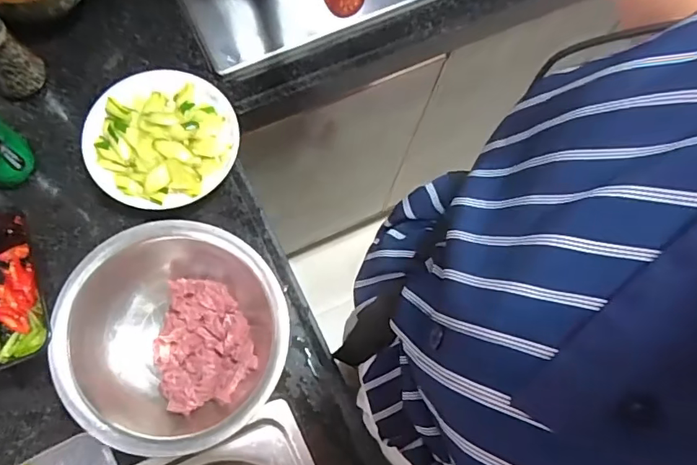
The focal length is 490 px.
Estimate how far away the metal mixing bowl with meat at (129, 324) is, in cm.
51.1
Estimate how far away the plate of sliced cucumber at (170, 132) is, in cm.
58.9
